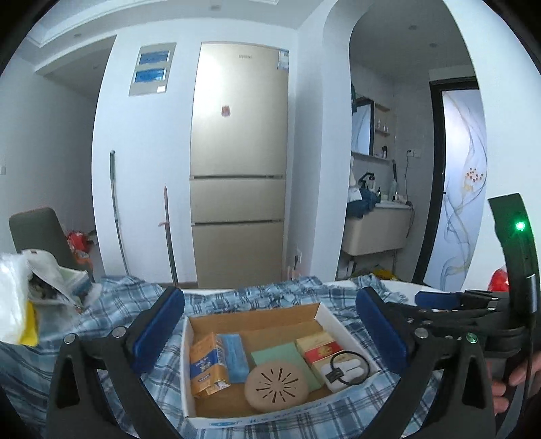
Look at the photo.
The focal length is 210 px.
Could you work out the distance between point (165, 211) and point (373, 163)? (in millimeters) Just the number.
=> 1889
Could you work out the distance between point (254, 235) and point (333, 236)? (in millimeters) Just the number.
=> 599
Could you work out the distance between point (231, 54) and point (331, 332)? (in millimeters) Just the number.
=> 1294
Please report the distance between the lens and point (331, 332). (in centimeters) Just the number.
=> 31.3
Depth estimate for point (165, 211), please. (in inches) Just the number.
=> 46.2
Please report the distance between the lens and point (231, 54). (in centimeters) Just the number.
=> 83.6
